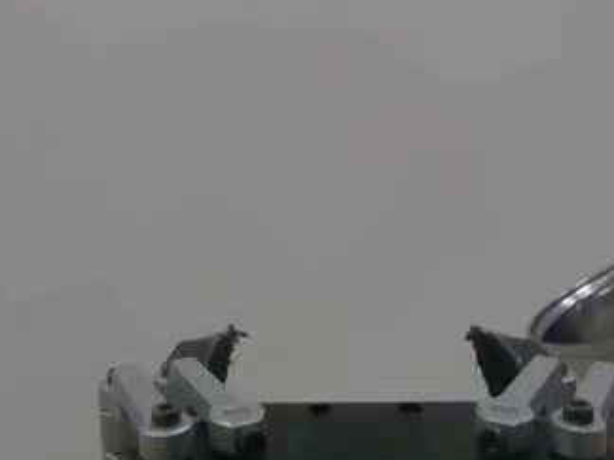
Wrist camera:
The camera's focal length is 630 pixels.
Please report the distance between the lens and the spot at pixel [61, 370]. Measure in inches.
27.7
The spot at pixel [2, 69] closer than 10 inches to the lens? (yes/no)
No
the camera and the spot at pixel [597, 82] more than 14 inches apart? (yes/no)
Yes
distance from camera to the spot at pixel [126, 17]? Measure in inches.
26.1
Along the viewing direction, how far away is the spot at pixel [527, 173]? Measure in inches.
25.5
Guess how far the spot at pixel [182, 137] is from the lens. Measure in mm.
678
